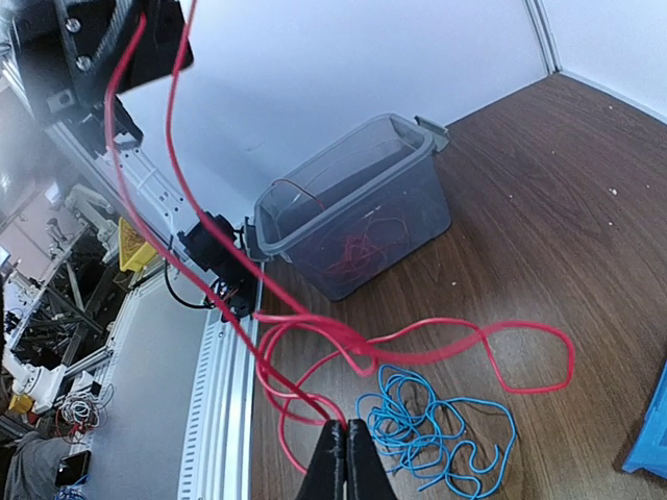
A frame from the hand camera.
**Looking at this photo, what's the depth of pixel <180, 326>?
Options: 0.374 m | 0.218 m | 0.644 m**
0.644 m

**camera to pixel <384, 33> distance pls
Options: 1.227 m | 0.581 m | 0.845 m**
0.581 m

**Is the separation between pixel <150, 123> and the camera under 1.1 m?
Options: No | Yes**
Yes

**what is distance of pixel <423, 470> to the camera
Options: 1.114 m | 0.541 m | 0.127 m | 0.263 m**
0.263 m

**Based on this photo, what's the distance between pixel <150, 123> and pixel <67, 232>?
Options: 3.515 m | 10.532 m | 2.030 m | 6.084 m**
3.515 m

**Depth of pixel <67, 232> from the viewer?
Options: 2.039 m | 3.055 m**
3.055 m

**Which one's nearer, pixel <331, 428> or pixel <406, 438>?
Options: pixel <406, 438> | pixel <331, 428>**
pixel <331, 428>

